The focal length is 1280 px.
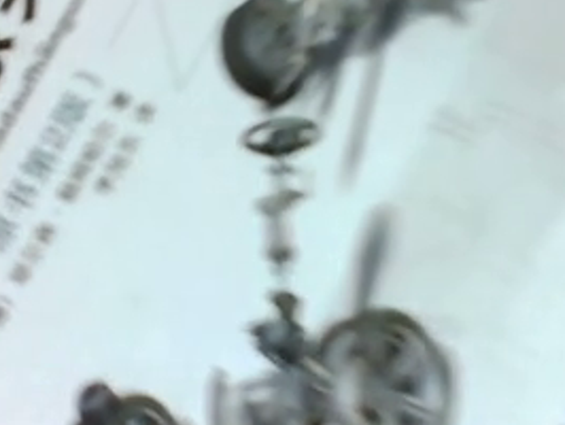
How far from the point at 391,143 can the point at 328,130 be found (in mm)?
13

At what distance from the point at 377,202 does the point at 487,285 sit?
0.03 m

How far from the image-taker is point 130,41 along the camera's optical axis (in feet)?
0.88

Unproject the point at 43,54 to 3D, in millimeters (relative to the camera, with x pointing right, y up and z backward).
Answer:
(-50, 33, -274)

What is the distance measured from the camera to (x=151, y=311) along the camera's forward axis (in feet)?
0.81

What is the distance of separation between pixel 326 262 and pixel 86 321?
50mm

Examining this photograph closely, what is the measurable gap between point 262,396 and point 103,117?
2.69 inches

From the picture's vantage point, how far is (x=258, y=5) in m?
0.26

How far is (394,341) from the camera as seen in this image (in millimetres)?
231

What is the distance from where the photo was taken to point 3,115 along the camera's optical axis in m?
0.27

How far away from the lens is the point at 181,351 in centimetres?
24.4

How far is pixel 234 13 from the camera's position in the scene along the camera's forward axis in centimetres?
26.1

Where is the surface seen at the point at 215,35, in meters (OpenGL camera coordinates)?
(-0.013, 0.036, -0.261)

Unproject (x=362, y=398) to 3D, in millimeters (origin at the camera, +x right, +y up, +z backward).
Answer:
(14, -34, -230)

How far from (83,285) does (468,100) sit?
0.08m

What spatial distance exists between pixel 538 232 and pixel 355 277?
1.35 inches

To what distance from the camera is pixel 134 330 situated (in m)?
0.25

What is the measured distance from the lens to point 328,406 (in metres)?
0.23
